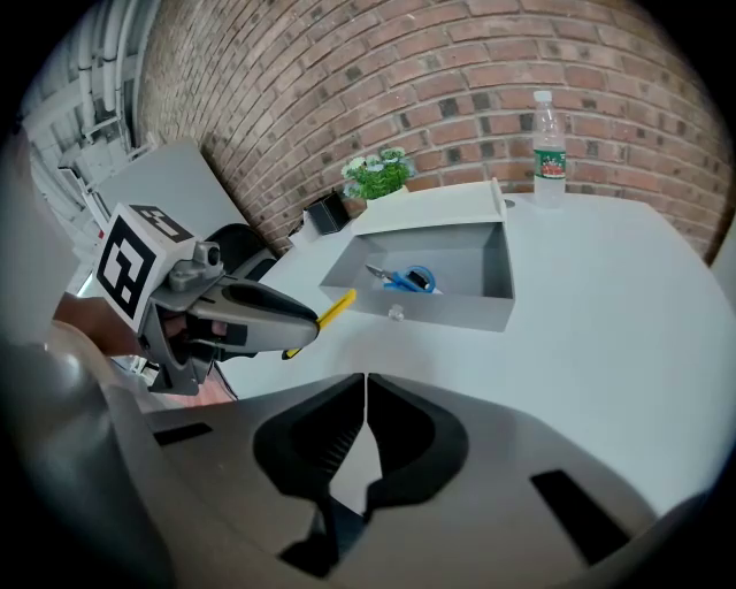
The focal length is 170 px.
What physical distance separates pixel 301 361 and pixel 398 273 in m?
0.193

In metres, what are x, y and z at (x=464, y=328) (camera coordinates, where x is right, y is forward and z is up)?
(0.104, 0.177, -0.041)

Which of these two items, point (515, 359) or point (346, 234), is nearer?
point (515, 359)

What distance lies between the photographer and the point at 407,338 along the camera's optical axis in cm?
19.9

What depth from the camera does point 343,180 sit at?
510 mm

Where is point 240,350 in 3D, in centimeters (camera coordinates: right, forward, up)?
(-9.8, 11.1, -4.5)

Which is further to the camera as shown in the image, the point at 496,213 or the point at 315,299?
the point at 315,299

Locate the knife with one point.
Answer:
(328, 310)

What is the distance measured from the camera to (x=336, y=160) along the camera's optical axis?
1.524ft

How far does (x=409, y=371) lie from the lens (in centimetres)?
17.1

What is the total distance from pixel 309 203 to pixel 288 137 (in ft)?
0.838

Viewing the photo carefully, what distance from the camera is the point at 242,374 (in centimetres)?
26.6

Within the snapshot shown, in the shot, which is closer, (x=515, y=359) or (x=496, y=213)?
(x=515, y=359)

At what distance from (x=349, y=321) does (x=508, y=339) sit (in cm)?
20.5

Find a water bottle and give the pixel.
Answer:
[547,146]

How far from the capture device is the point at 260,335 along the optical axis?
0.116 m

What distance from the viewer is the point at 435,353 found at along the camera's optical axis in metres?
0.173

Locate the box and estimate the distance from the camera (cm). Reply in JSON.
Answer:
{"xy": [460, 312], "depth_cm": 15.9}

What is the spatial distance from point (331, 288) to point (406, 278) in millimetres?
105

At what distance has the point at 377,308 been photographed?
0.226 m
